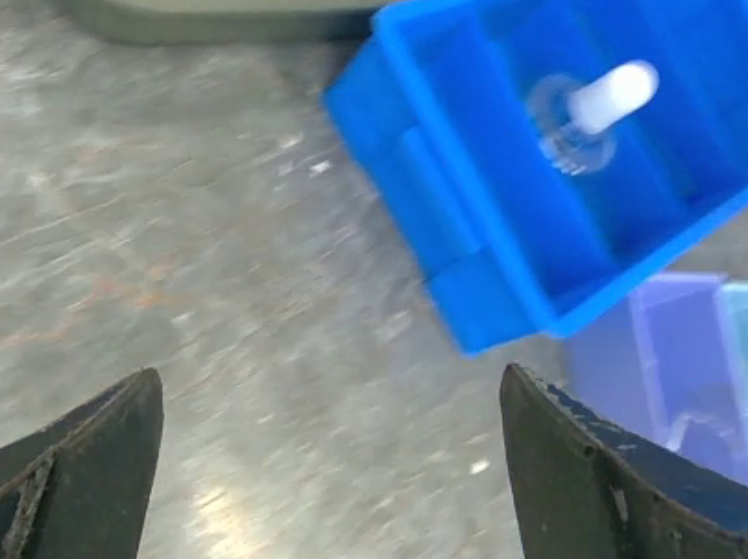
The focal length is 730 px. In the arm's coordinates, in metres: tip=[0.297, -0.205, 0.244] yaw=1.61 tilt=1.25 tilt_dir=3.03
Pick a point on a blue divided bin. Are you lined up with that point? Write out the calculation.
Blue divided bin: at (553, 246)
Where the gripper would land, going straight down: (138, 479)
Offset right in the image: about 0.239 m
Offset up in the image: about 0.150 m
Image right, in the arm's axes = (cos(yaw), sin(yaw)) = (cos(1.61), sin(1.61)) = (-0.039, 0.999)
Image up, in the arm's axes = (-sin(yaw), cos(yaw)) = (-0.999, -0.039)
Move = offset right * image right + offset up * image up = 0.239 * (-0.039, 0.999) + 0.150 * (-0.999, -0.039) = (-0.159, 0.233) m
Target = tip + move = (0.297, -0.205) + (-0.159, 0.233) = (0.138, 0.028) m
Length of the move = sqrt((-0.159)^2 + 0.233^2) = 0.282 m
Lined up (within 0.02 m)? 0.282 >= 0.02, so no
